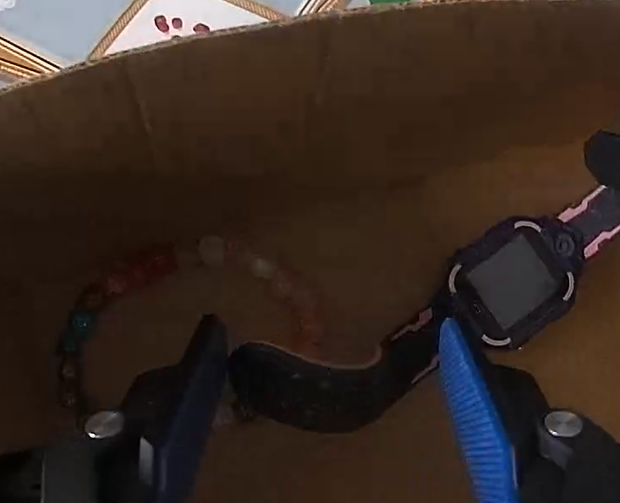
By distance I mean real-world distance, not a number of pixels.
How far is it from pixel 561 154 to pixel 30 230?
0.22 meters

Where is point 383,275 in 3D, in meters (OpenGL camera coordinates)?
(0.028, -0.009, -0.194)

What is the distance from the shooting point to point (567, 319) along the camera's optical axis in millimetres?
201

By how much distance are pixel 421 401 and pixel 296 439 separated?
48 mm

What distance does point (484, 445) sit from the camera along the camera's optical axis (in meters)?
0.09

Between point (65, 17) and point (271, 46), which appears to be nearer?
point (271, 46)

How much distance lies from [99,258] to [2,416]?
2.47 inches

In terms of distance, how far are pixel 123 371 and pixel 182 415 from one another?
0.09 meters

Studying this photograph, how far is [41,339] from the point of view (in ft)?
0.55

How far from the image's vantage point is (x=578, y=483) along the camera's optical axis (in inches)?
2.51

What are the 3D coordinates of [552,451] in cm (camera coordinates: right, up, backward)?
(3.9, -3.3, -7.4)

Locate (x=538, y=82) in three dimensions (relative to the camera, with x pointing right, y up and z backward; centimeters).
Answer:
(6.9, 5.0, -14.0)

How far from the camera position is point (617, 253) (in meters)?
0.21

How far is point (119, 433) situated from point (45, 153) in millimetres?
59

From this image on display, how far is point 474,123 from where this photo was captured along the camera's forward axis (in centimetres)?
16.1

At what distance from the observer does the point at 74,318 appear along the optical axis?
16.9 centimetres

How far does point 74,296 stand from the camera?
0.562ft

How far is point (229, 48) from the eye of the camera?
0.09 metres

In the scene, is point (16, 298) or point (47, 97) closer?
point (47, 97)

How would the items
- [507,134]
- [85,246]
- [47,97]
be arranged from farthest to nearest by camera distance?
[507,134] > [85,246] > [47,97]

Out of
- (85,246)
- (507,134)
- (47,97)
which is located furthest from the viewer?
(507,134)

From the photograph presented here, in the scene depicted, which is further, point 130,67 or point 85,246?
point 85,246

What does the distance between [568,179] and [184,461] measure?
0.21 m
